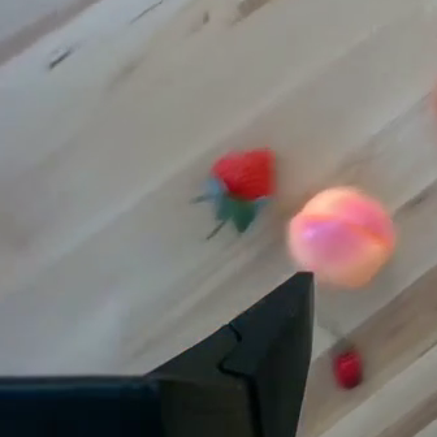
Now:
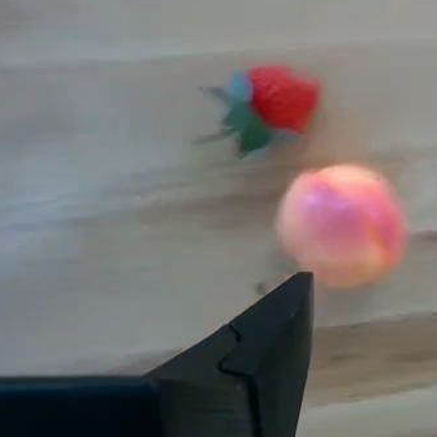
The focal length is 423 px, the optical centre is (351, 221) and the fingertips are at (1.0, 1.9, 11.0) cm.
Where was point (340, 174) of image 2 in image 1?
[319, 203]
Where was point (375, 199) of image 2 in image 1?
[354, 207]
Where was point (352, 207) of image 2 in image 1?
[339, 222]
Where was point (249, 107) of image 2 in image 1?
[228, 196]
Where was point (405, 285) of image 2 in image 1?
[413, 251]
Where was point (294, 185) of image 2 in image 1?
[291, 228]
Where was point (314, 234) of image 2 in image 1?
[322, 257]
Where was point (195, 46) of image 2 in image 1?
[165, 173]
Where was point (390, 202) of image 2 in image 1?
[366, 201]
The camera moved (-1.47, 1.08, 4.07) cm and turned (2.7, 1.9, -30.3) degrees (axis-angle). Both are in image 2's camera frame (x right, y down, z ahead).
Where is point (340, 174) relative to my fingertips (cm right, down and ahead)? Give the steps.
Same point in image 1: (319, 203)
Lens distortion: small
With the camera's turn undone = (319, 203) rotated by (-2.7, -1.9, 30.3) degrees = (314, 205)
Parallax in y = 205 − 174 = 31 px
Pixels from centre = 205 − 221 = -16 px
Depth = (focal length × move down − pixels from centre × move ahead) / parallax = (423 × 1.08 − (-16) × 4.07) / 31 = (456.84 − (-65.12)) / 31 = 521.96 / 31 = 16.8 cm
Right of the camera = (x − centre x) × depth / focal length = (340 − 351) × 16.8 / 423 = -0.4 cm
Down from the camera = (y − centre y) × depth / focal length = (174 − 221) × 16.8 / 423 = -1.9 cm
Offset = (right, down, depth) − fingertips = (-0.4, -1.9, 16.8) − (1.0, 1.9, 11.0) = (-1.4, -3.8, 5.8) cm
If I closed now, would that point be between the fingertips? no
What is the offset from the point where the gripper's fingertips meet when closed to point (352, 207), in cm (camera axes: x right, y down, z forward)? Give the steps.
Same point in image 1: (339, 222)
Lens distortion: small
With the camera's turn undone = (339, 222) rotated by (-2.7, -1.9, 30.3) degrees = (322, 231)
Parallax in x = 322 − 352 = -30 px
Pixels from centre = 322 − 351 = -29 px
Depth = (focal length × move right − pixels from centre × move ahead) / parallax = (423 × (-1.47) − (-29) × 4.07) / (-30) = (-621.81 − (-118.03)) / (-30) = -503.78 / (-30) = 16.8 cm
Right of the camera = (x − centre x) × depth / focal length = (352 − 351) × 16.8 / 423 = 0.0 cm
Down from the camera = (y − centre y) × depth / focal length = (207 − 221) × 16.8 / 423 = -0.6 cm
Offset = (right, down, depth) − fingertips = (0.0, -0.6, 16.8) − (1.0, 1.9, 11.0) = (-1.0, -2.5, 5.8) cm
If I closed now, would that point be between the fingertips? no
